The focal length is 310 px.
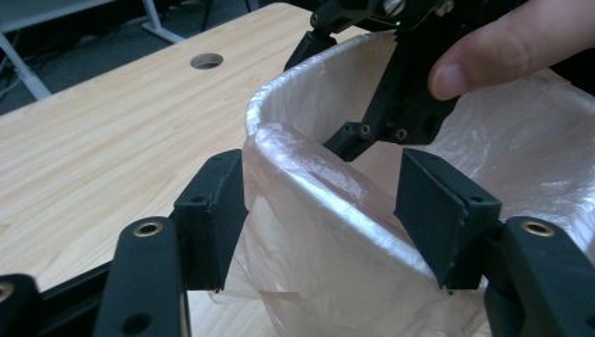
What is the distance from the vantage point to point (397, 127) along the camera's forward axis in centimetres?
14.4

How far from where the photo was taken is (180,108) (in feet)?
1.256

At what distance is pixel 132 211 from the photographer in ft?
0.918

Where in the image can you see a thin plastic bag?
(330, 211)

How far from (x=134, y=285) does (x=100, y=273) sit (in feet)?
0.063

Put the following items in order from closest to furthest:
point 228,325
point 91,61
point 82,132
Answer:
point 228,325, point 82,132, point 91,61

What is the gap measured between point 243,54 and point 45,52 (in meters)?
1.913

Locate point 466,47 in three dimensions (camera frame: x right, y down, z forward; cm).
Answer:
(6.0, -4.3, 10.8)

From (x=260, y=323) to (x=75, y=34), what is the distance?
2.248 m

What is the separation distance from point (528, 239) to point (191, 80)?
435mm

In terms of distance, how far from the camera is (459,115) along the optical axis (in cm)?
18.3

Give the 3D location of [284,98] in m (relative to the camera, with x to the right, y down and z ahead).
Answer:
(-0.006, -0.033, 0.146)

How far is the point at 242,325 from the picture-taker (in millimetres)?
216

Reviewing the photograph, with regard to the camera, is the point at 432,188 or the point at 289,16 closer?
the point at 432,188

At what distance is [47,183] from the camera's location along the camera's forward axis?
0.301m

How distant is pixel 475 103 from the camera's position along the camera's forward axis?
175 millimetres

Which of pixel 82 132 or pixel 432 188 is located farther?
pixel 82 132

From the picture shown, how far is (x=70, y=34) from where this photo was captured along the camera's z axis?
5.867 ft
